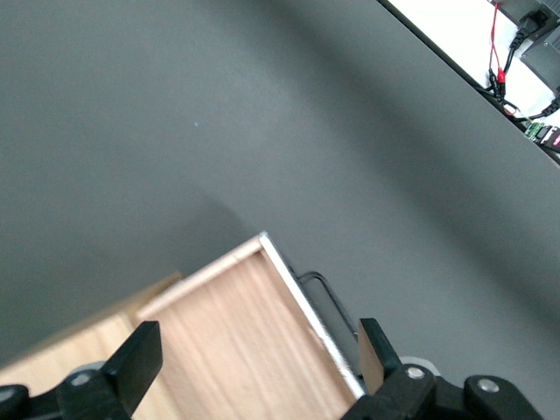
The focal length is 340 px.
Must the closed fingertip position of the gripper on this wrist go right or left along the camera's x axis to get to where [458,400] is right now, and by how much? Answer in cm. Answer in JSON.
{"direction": "right", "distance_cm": 6.2}

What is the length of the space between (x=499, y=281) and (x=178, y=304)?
52.2 cm

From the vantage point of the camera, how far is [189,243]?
0.59 meters

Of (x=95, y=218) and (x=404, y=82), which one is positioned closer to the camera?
(x=404, y=82)

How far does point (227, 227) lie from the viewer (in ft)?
1.91

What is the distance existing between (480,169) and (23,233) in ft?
2.62

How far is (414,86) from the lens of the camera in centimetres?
55.4

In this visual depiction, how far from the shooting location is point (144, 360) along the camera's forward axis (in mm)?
134

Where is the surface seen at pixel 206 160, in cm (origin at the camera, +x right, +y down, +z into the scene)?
(-13.0, -9.0, 57.6)

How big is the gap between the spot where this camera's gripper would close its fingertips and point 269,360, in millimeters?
342

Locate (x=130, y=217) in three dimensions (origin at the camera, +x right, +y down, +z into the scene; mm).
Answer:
(-264, 6, 588)

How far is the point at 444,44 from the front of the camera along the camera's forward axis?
54.4cm

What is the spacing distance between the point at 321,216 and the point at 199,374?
1.000 feet

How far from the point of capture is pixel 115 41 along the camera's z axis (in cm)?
56.7

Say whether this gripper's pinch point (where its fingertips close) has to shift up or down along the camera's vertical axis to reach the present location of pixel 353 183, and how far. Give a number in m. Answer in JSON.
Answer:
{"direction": "up", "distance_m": 0.113}

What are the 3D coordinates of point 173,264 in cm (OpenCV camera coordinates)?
(-19.0, 8.9, 59.1)

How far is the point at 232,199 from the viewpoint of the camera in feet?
1.90

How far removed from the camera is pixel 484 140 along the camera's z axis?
0.56 metres

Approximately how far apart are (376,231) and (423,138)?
0.565 ft

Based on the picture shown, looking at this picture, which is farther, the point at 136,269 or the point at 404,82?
the point at 136,269

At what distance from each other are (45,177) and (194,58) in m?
0.33

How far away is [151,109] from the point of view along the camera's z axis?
0.57 m

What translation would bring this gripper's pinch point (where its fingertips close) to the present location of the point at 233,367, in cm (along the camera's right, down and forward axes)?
(-6.0, 15.4, 31.3)

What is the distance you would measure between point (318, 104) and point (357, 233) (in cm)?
22.5
